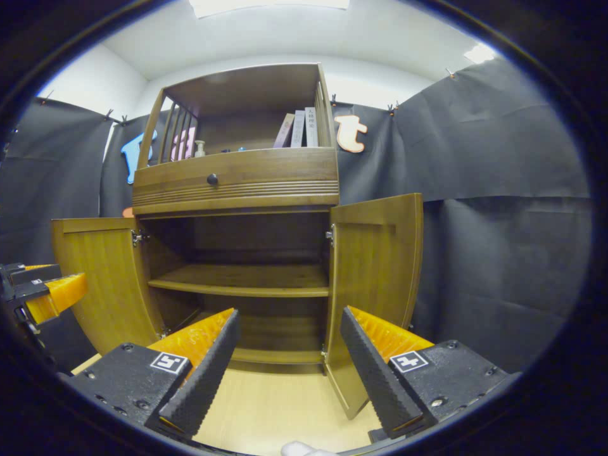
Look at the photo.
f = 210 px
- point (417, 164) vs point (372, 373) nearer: point (372, 373)
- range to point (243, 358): 49.3 centimetres
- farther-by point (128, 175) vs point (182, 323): 16.2 centimetres
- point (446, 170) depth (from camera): 71.9 centimetres
